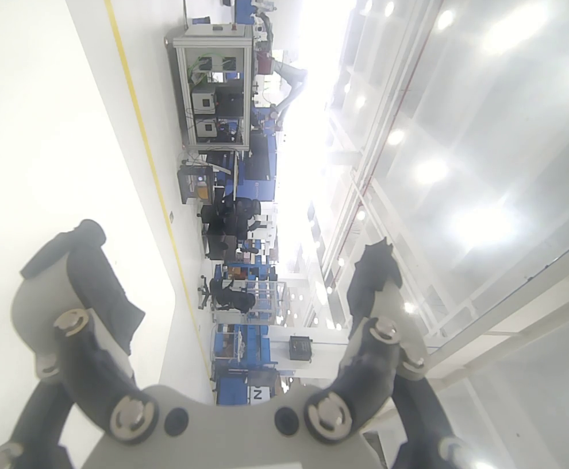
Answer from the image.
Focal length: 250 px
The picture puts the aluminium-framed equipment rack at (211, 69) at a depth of 9.4 ft.
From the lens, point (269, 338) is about 24.0 ft away.
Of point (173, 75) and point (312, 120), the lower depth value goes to point (173, 75).
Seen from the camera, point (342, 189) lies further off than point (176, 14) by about 17.9 ft.
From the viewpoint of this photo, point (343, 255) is 28.5 ft away.
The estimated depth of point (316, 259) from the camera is 27.8 ft.
